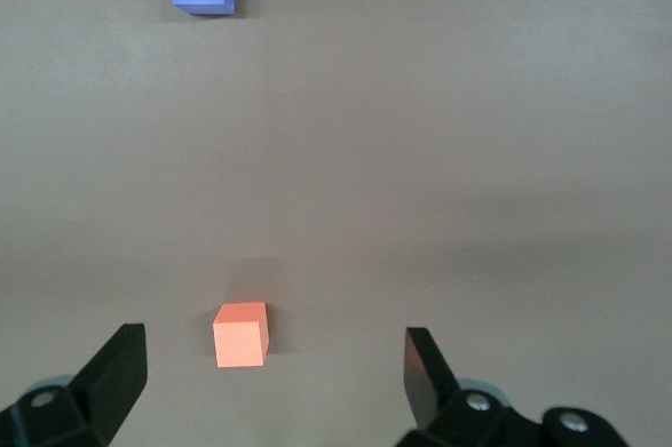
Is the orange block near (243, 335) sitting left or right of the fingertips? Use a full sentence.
With the gripper as reference, the orange block near (243, 335) sits to the left.
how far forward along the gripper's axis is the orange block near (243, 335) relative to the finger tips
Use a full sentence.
In the gripper's forward direction, the gap from the tips to the orange block near (243, 335) measures 15.3 in.
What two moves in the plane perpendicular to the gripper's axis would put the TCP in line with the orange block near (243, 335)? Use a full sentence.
The sideways and vertical offset from the gripper's axis to the orange block near (243, 335) is 2.7 in to the left and 7.7 in down.
